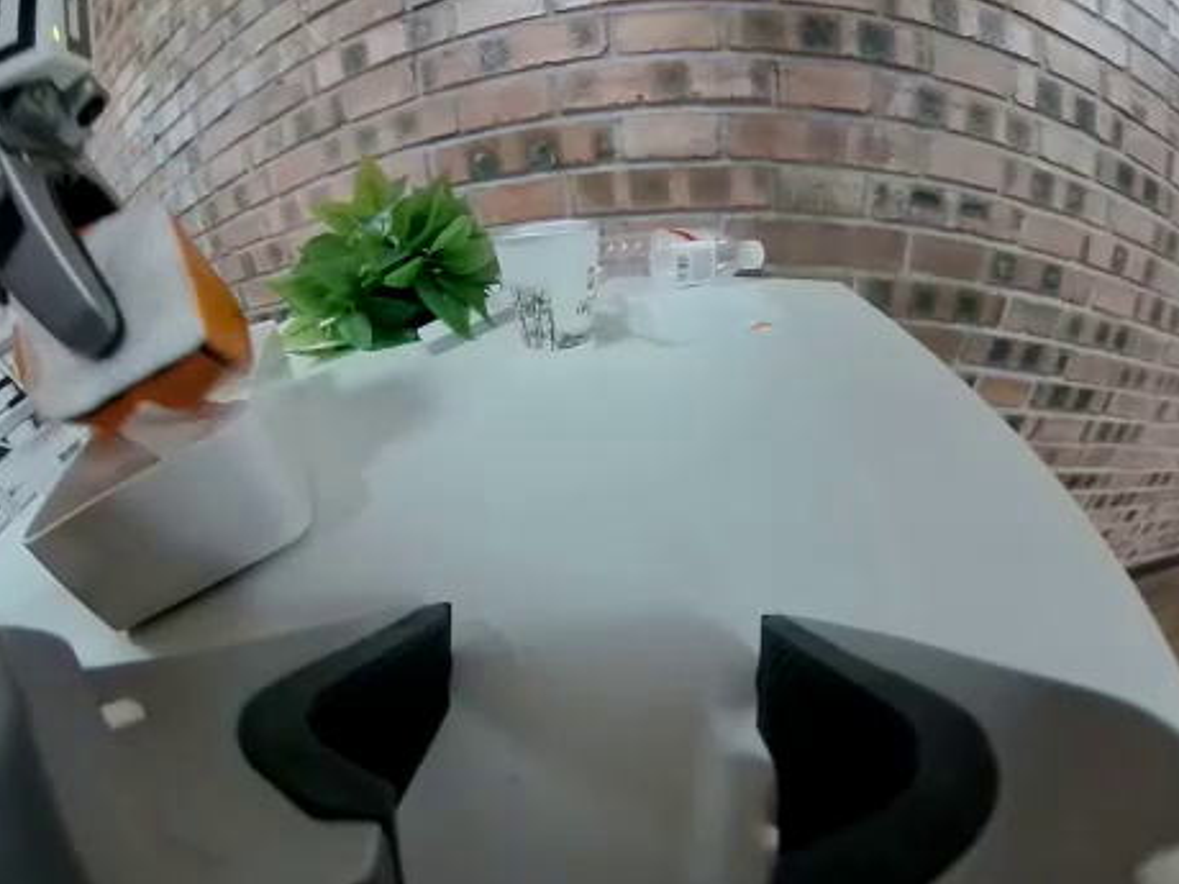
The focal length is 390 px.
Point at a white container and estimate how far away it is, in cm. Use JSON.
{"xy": [547, 260], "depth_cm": 22.6}
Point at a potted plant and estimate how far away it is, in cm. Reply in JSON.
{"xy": [398, 260], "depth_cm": 27.0}
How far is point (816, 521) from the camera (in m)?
0.133
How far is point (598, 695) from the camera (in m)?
0.093
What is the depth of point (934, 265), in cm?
33.6
